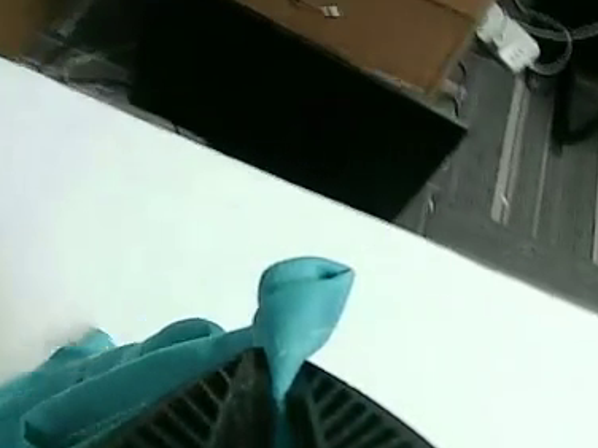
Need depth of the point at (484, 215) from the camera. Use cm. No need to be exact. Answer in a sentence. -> Its depth is about 152 centimeters.
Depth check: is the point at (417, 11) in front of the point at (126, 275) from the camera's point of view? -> No.
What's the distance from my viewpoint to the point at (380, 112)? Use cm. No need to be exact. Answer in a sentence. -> Its depth is about 116 centimeters.
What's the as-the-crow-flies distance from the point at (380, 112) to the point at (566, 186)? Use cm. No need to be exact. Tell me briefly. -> 70 centimeters
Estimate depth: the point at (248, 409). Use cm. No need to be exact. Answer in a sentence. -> I'd estimate 12 centimeters.
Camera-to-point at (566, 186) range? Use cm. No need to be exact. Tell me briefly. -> Roughly 165 centimeters.
